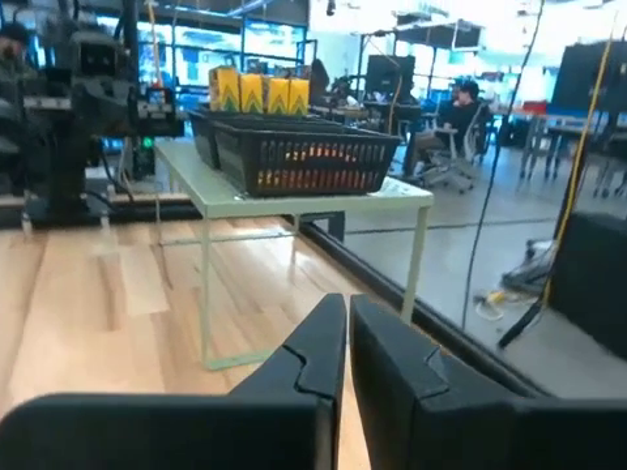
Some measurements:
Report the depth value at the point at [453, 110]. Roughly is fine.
Around 4.7 meters
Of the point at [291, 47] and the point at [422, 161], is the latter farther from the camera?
Yes
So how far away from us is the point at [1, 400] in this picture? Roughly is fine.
Around 0.3 meters
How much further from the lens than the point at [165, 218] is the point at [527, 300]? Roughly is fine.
Around 1.8 meters
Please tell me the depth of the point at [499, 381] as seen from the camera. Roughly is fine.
Around 0.4 meters
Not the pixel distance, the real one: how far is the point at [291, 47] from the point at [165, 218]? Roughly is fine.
Around 4.0 meters
